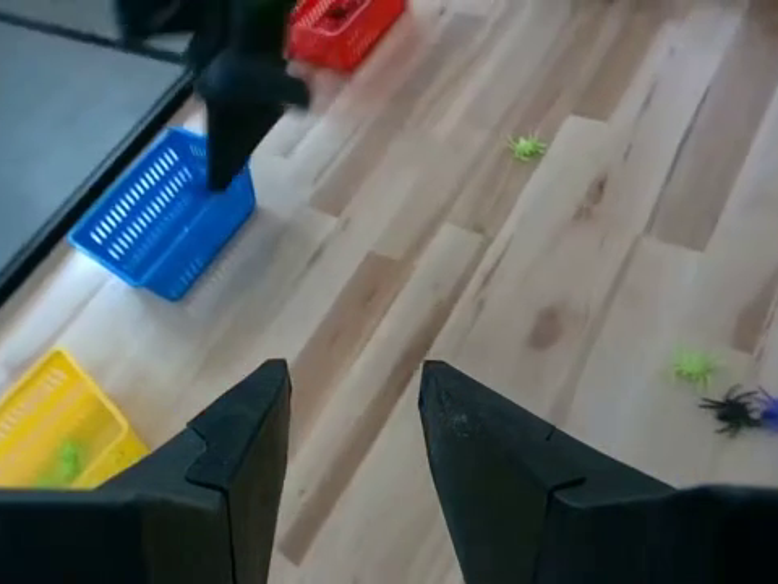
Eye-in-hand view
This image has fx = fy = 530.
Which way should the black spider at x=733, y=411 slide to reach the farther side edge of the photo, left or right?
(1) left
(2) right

1

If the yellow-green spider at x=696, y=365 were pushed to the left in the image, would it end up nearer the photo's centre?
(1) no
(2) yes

2

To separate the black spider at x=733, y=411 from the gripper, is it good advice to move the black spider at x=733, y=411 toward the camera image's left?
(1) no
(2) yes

1

